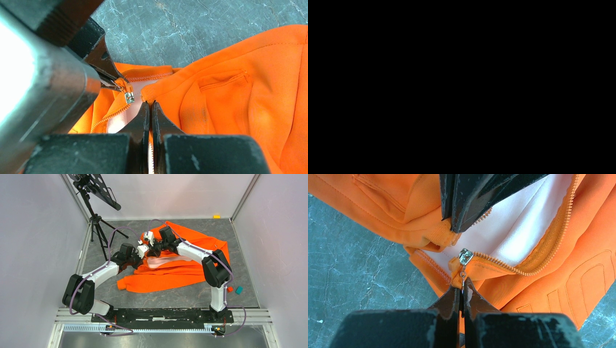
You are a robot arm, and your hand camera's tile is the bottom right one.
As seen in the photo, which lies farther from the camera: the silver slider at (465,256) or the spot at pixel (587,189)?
spot at pixel (587,189)
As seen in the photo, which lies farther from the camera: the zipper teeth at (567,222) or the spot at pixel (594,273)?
spot at pixel (594,273)
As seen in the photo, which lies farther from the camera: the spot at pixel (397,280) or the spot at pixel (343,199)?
spot at pixel (397,280)
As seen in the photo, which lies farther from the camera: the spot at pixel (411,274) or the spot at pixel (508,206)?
spot at pixel (411,274)
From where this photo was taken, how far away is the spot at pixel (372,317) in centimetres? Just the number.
3
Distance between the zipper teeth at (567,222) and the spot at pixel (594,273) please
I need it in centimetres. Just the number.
9
